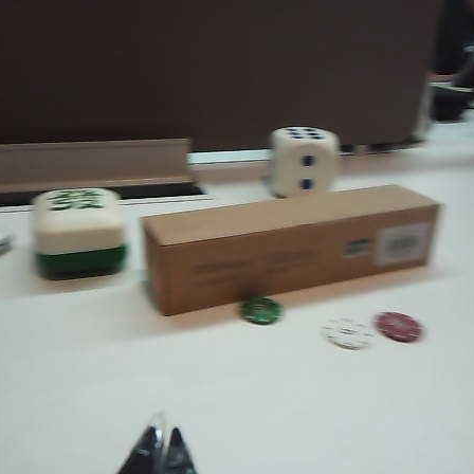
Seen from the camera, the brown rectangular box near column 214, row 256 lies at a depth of 40.0cm.
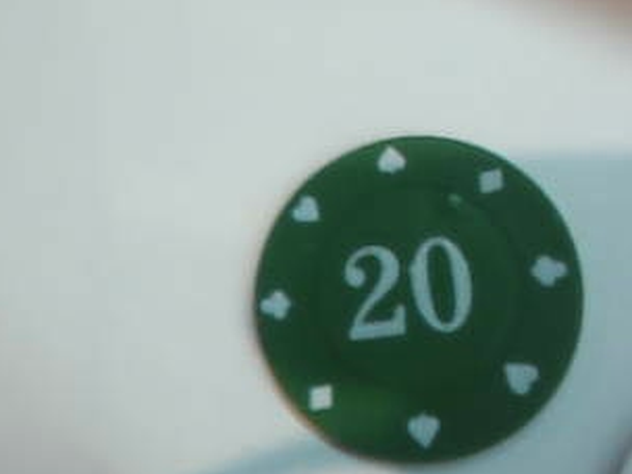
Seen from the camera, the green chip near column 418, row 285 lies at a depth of 11.2cm.
